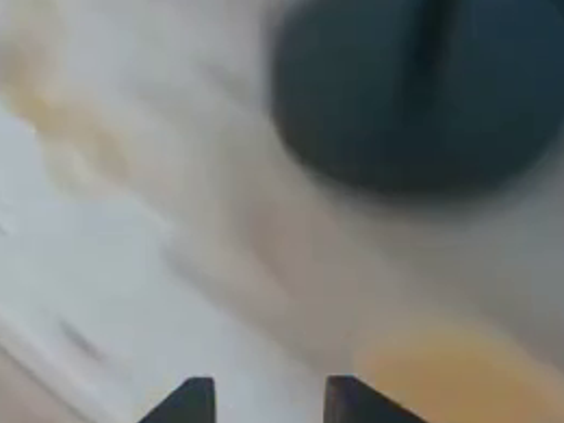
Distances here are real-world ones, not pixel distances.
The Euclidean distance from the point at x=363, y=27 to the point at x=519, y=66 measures 77 millimetres.
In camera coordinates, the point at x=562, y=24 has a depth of 370 millimetres.
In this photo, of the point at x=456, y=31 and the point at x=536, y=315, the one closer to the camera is the point at x=536, y=315.
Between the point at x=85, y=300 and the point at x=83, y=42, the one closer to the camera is the point at x=85, y=300.
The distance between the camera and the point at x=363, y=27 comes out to 372 millimetres.
